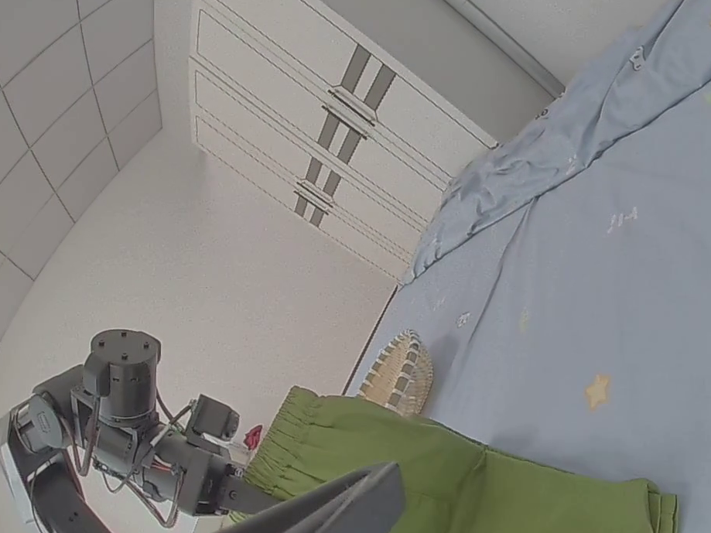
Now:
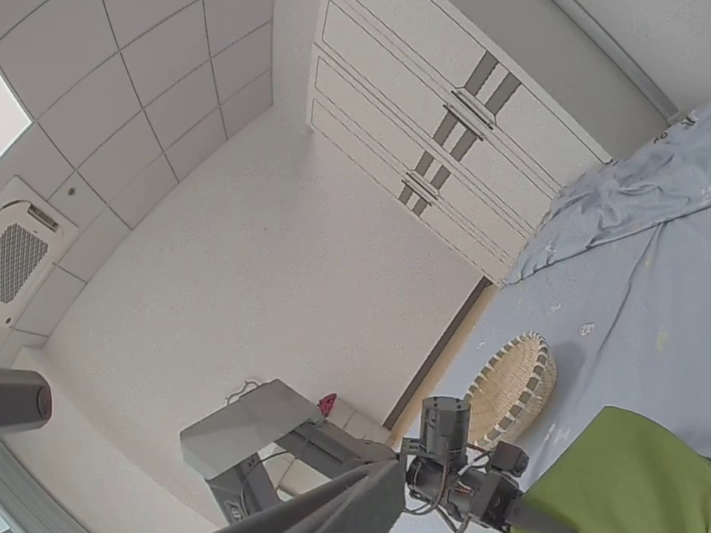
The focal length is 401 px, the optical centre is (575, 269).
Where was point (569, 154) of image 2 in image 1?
[454, 143]
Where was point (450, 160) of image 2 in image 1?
[338, 163]
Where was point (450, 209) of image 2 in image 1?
[347, 215]
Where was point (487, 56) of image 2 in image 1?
[359, 50]
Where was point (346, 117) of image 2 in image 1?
[230, 131]
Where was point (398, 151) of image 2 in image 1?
[285, 160]
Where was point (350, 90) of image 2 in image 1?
[230, 102]
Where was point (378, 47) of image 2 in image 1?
[252, 53]
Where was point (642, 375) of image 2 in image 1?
[506, 360]
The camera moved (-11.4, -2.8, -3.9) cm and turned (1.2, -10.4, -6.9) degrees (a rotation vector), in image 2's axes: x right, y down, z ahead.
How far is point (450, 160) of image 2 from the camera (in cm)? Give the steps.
In image 1: (338, 163)
Lens distortion: too large to triangulate
Depth ≈ 200.5 cm
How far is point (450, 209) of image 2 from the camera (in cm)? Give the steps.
In image 1: (347, 215)
Lens distortion: too large to triangulate
Depth ≈ 236.7 cm
